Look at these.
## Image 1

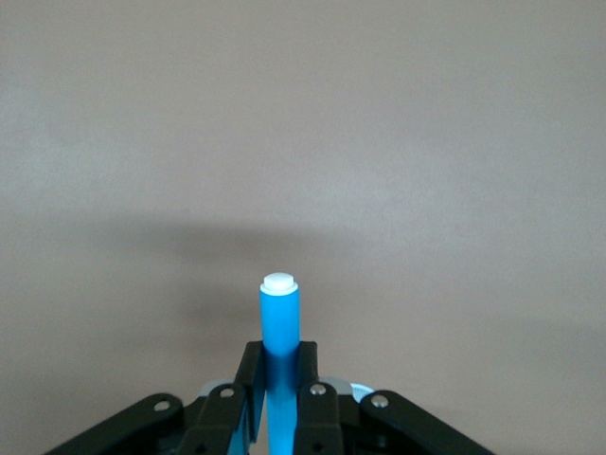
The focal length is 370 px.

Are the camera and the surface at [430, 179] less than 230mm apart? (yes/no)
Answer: no
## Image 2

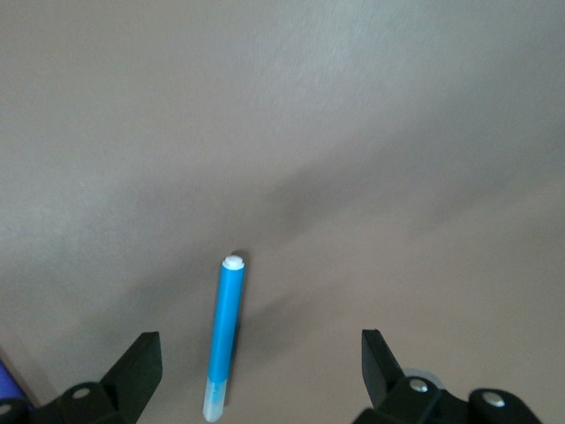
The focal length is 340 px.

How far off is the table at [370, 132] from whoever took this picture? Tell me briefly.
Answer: About 233mm from the camera.
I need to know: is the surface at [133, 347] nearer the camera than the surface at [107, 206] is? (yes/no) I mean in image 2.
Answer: yes
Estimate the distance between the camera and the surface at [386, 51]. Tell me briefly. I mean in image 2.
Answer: Looks like 222mm.
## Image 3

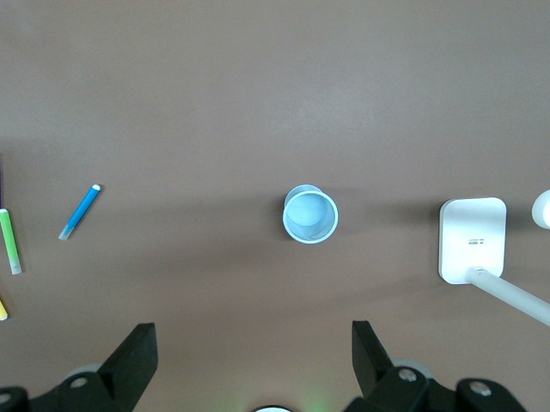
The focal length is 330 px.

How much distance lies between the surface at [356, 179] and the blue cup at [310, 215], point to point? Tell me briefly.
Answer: approx 109mm
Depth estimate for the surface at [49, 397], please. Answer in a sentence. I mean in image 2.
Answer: It's roughly 264mm from the lens.
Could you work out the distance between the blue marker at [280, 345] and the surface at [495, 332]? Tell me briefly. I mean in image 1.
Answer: About 303mm apart.
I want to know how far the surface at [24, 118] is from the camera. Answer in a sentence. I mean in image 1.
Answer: I'd say 381mm.
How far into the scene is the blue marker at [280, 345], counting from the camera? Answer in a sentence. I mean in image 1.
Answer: The camera is 150mm from the blue marker at [280, 345].
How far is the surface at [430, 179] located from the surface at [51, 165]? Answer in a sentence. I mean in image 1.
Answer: They're about 393mm apart.
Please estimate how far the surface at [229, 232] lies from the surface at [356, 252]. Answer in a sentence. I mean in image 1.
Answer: They're about 131mm apart.
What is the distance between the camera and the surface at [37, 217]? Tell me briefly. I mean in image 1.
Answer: Somewhere near 382mm.
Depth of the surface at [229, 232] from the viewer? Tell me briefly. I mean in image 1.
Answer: Approximately 376mm.
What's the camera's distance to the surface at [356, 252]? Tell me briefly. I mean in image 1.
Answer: Close to 372mm.
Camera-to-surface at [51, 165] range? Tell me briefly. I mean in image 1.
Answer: 381mm, roughly.
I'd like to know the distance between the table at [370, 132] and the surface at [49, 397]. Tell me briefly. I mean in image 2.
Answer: roughly 314mm
